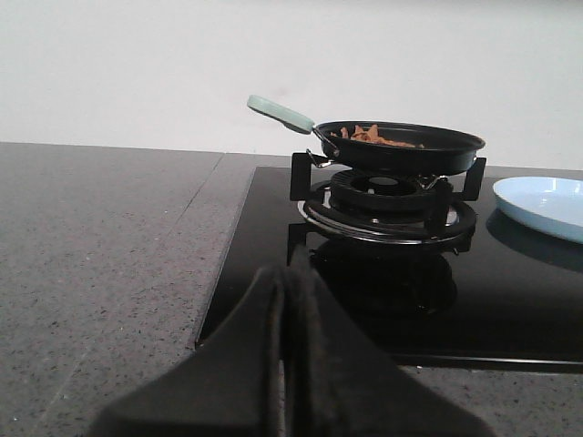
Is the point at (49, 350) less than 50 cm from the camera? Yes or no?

yes

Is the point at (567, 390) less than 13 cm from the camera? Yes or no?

no

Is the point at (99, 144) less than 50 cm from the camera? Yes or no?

no

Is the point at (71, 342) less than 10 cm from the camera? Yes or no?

no

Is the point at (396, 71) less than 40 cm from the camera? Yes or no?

no

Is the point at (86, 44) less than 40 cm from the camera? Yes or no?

no

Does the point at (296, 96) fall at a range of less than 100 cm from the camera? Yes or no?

yes

